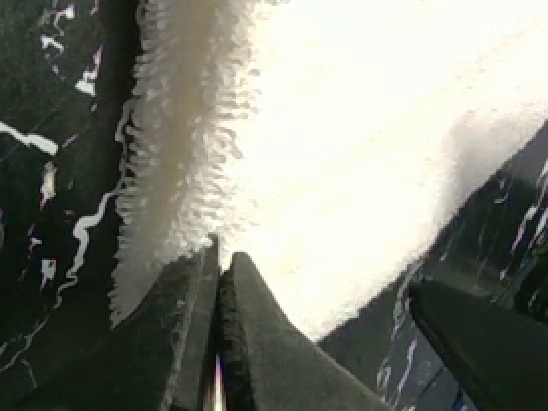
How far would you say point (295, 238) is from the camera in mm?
162

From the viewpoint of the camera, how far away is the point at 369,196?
0.598 feet

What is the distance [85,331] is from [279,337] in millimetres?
49

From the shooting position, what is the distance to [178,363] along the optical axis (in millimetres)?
93

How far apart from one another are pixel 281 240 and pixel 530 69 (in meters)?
0.111

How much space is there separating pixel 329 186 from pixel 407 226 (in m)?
0.048

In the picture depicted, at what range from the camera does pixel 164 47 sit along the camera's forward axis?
114 millimetres

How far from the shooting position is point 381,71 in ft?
0.522

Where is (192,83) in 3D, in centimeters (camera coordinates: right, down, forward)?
(-1.1, -1.6, 11.5)

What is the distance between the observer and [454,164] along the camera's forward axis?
0.715 feet

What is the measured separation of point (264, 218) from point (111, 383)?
64mm

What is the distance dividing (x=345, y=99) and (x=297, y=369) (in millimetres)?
71

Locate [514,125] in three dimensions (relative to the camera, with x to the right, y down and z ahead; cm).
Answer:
(6.7, -2.2, 24.6)

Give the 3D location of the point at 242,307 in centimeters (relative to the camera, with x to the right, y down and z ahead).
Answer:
(-0.4, 1.3, 11.2)

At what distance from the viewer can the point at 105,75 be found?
11.4 centimetres

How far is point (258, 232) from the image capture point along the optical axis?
148mm

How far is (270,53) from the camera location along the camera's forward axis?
0.395ft
